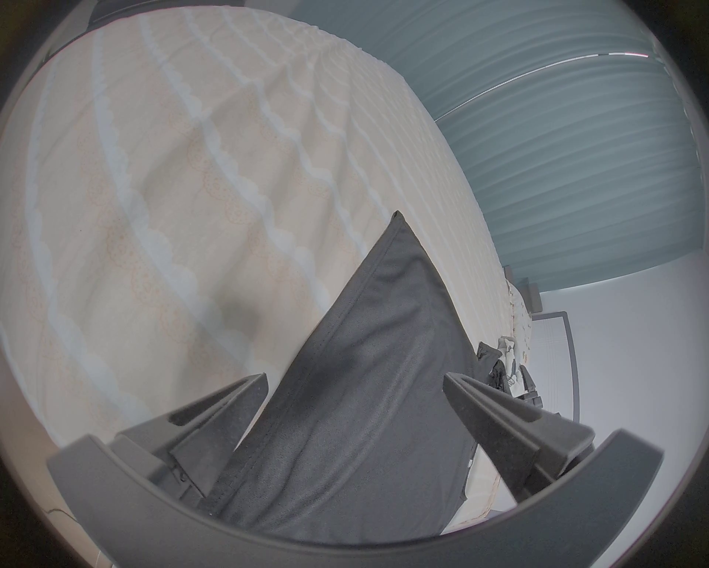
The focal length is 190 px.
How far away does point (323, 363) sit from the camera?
14.1 cm

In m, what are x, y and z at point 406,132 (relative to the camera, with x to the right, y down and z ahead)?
(0.135, -0.397, 0.412)

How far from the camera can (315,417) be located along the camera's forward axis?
0.12 meters

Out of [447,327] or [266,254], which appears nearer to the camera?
[266,254]

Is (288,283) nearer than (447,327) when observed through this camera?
Yes

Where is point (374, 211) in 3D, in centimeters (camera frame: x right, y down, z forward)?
(2.7, -9.3, 23.6)

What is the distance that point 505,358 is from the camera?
56.3 centimetres

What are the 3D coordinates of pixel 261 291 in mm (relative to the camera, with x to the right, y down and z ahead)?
(-64, 5, 126)

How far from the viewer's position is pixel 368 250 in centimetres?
21.1

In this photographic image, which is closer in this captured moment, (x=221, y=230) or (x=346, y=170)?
(x=221, y=230)

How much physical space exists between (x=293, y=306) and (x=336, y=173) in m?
0.15

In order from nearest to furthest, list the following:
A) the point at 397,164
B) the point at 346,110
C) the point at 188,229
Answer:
the point at 188,229, the point at 346,110, the point at 397,164

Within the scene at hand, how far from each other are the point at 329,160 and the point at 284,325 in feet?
0.59

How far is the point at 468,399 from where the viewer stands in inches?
2.64

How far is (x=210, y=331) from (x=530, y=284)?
2.16 meters

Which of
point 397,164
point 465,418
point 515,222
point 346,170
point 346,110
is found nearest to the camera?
point 465,418

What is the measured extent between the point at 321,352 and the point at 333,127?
269 mm

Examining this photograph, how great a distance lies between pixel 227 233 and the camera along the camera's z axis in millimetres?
116

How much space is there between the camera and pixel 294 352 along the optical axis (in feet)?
0.43

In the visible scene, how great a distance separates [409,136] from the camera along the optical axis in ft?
1.39

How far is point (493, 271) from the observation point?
0.83 m

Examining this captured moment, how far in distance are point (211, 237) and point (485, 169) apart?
162.3 cm

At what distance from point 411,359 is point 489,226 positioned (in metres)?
1.62
